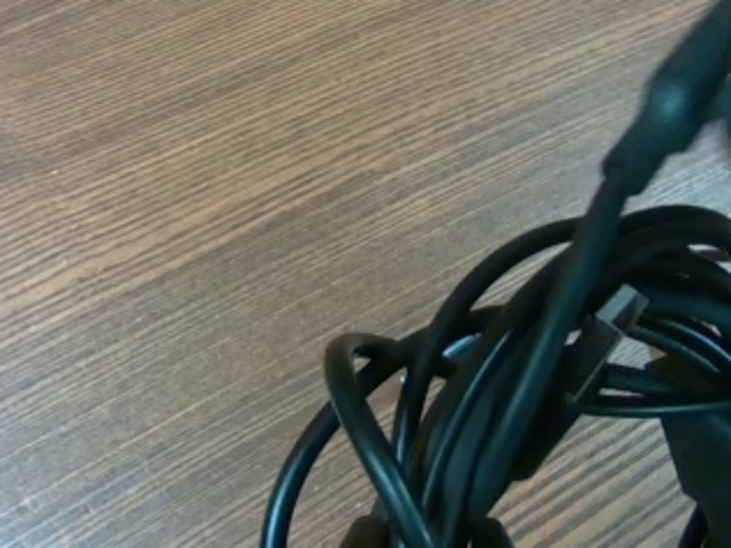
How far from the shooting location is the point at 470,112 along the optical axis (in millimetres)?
298

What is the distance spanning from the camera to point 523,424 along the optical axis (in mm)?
101

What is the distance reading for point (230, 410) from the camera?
0.253 meters

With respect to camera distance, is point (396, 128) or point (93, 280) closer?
point (93, 280)

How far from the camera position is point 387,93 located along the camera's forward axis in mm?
295

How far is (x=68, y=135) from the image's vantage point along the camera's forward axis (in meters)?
0.274

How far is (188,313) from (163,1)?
123mm

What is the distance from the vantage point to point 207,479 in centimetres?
24.6

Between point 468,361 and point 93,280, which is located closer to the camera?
point 468,361

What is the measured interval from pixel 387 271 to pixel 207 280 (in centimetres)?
6.3

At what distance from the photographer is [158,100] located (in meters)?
0.282

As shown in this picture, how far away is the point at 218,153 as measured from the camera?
279 millimetres

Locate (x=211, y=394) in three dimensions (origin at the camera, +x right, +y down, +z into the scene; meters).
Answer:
(-0.050, 0.040, 0.254)

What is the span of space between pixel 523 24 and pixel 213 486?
0.720 ft

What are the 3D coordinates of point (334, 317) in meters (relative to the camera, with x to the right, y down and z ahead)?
(-0.010, 0.016, 0.266)

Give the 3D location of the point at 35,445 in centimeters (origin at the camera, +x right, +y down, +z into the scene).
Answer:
(-10.3, 5.4, 24.3)

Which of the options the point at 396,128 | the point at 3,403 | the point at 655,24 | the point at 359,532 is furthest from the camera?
the point at 655,24

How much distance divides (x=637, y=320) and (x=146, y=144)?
0.688 ft

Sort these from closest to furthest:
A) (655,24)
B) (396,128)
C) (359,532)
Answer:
(359,532) → (396,128) → (655,24)

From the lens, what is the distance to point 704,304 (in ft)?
0.375

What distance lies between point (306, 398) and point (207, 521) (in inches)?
1.96

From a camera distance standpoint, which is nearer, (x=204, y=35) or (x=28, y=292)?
(x=28, y=292)

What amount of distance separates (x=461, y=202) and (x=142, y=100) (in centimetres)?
12.3
